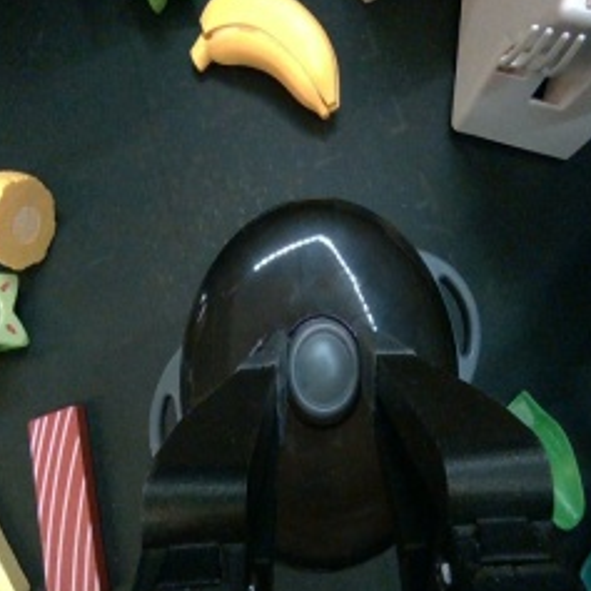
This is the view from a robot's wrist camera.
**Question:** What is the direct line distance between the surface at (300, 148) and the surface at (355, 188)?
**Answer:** It's about 3.8 centimetres.

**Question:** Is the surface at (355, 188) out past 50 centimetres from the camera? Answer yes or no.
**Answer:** no

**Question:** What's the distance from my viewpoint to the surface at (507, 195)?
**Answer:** The camera is 23.2 centimetres from the surface at (507, 195).

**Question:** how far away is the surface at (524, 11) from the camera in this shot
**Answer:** That's 16.7 centimetres.

